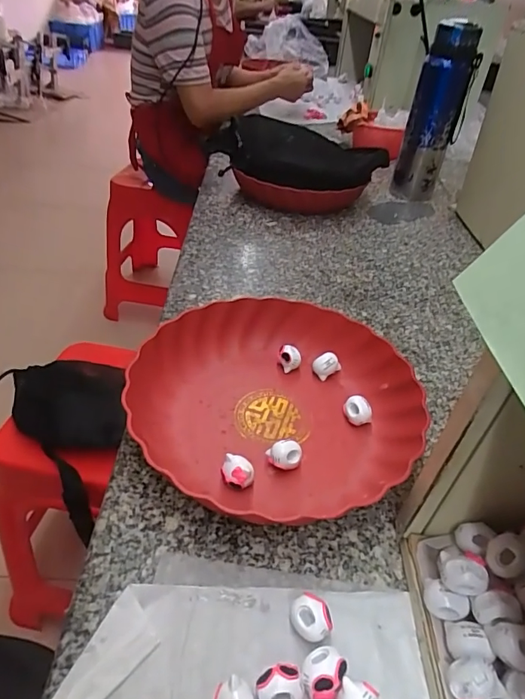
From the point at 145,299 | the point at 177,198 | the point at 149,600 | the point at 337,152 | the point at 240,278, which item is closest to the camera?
the point at 149,600

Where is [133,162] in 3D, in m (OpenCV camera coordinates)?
(-0.445, -0.646, 1.590)

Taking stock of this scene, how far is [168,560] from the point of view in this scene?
1.020 ft

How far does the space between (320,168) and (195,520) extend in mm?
620

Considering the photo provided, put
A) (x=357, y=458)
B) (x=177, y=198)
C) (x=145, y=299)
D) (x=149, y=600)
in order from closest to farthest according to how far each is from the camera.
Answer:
1. (x=149, y=600)
2. (x=357, y=458)
3. (x=177, y=198)
4. (x=145, y=299)

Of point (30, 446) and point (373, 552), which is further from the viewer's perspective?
point (30, 446)

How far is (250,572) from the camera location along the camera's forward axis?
1.017ft

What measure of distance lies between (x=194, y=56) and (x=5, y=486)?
3.383ft

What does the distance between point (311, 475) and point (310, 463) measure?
1.1 cm

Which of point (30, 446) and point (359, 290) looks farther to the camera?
point (30, 446)

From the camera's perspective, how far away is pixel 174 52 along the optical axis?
113.3cm

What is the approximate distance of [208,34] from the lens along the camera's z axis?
1.191 meters

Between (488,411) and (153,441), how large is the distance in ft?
0.819

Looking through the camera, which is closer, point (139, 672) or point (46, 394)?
point (139, 672)

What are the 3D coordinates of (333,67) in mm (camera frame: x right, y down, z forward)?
(315, -1252, 2043)

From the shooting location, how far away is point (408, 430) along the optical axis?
384mm

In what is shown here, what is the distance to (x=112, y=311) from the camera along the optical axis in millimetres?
1824

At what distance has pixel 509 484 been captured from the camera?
0.272 metres

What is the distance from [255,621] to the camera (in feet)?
0.932

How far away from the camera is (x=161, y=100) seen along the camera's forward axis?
1.306 meters

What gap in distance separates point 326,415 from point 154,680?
0.796 feet

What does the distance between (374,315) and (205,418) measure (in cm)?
27.0

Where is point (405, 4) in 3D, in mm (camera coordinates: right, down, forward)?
(306, -741, 987)
